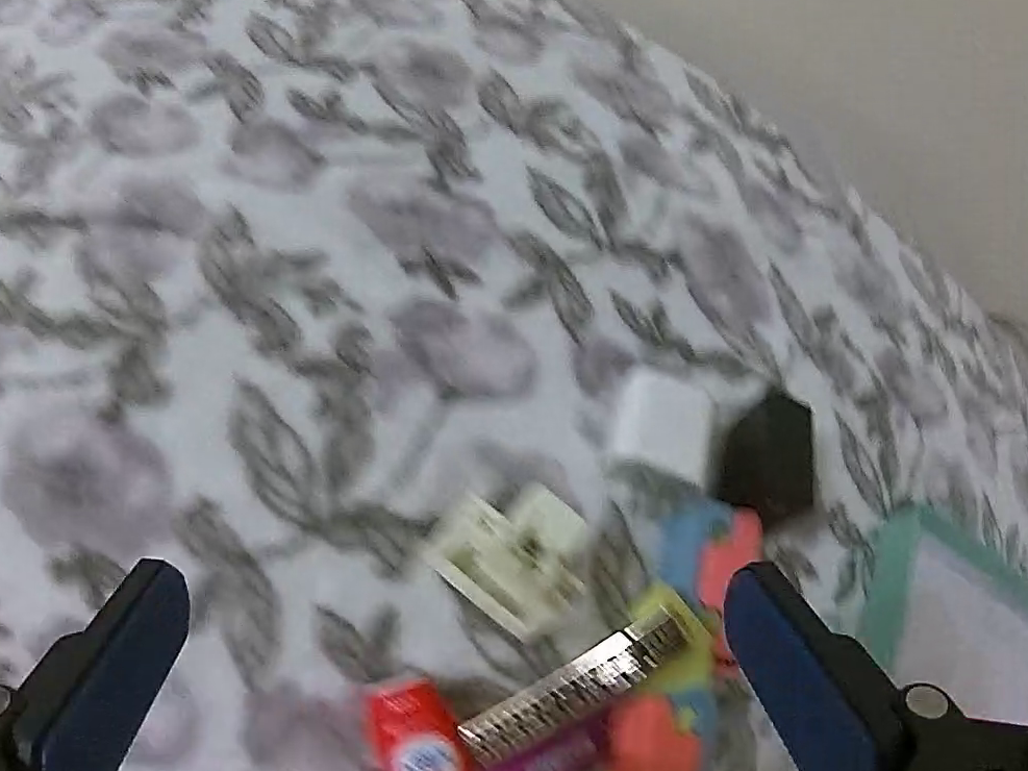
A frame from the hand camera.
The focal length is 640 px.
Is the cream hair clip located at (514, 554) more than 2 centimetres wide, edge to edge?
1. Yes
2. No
1
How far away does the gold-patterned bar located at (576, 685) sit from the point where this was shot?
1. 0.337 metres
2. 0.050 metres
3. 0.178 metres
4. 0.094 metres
3
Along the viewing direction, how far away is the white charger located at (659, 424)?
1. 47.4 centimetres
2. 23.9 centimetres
2
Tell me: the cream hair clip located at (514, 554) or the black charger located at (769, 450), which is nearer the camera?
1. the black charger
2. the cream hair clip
2
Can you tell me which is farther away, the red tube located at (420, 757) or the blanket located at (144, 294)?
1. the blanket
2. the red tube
1
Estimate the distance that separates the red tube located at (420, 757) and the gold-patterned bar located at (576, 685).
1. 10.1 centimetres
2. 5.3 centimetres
2
